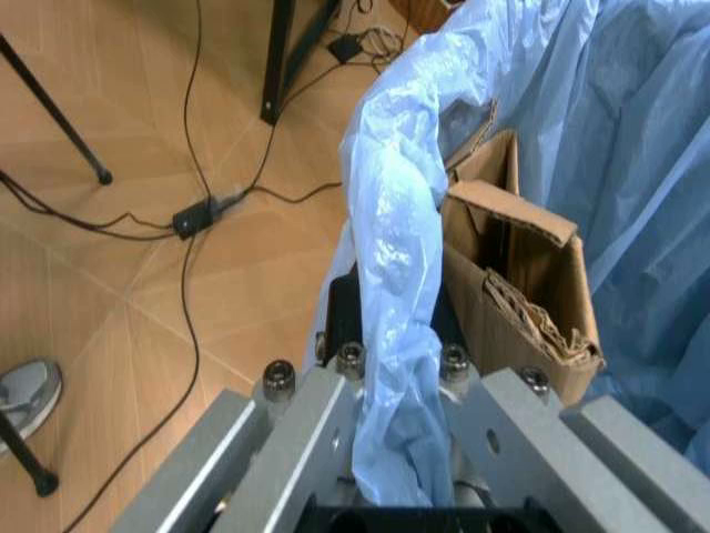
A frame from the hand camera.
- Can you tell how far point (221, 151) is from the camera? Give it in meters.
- Approx. 1.151 m.
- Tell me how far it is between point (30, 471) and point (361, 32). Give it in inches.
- Approx. 65.6 in.
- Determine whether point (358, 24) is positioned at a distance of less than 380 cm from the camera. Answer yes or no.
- Yes.
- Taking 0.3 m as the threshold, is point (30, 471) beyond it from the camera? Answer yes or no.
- Yes.
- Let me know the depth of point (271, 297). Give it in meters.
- Approx. 0.997 m.
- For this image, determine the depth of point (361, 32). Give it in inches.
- Approx. 67.2 in.
